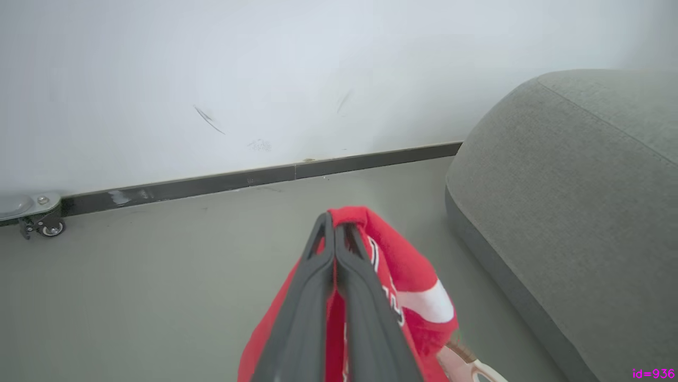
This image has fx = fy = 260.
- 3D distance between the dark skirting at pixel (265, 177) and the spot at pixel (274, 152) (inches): 2.8
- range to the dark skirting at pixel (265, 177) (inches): 24.4
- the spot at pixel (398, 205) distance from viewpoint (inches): 25.1
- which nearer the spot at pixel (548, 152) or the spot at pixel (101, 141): spot at pixel (548, 152)
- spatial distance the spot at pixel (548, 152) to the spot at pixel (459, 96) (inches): 14.8
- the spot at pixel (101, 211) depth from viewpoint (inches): 20.6
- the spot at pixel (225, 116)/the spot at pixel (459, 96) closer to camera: spot at pixel (225, 116)
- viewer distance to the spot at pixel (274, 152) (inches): 22.9
